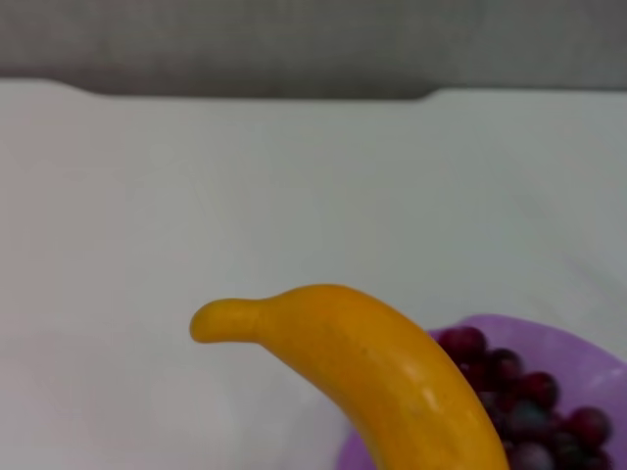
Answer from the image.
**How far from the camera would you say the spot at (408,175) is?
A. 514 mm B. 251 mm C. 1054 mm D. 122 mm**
A. 514 mm

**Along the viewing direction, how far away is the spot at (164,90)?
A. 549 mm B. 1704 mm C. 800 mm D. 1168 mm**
A. 549 mm

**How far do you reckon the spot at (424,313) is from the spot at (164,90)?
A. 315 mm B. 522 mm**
A. 315 mm

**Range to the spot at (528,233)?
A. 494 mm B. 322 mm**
A. 494 mm

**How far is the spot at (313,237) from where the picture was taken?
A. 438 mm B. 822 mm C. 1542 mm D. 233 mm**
A. 438 mm

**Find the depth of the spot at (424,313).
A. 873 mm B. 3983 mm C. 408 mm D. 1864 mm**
C. 408 mm

